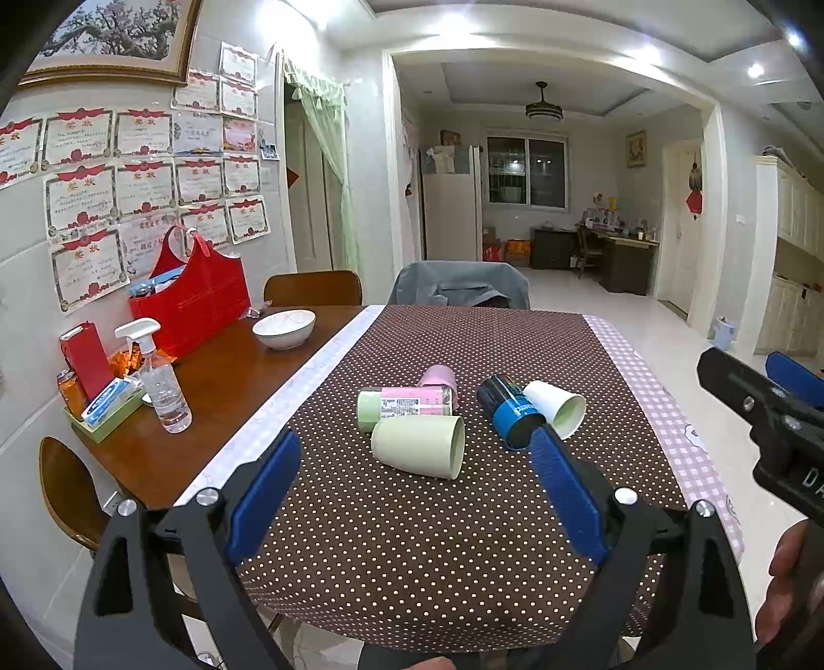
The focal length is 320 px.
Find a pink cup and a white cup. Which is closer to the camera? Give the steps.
Pink cup: at (439, 375), depth ≈ 49.7 cm
White cup: at (565, 408), depth ≈ 42.9 cm
Depths: 42.9 < 49.7
Answer: white cup
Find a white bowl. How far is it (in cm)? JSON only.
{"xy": [273, 336], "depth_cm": 69.4}
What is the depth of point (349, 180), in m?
2.249
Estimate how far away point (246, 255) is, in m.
1.264
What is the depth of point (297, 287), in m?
1.194
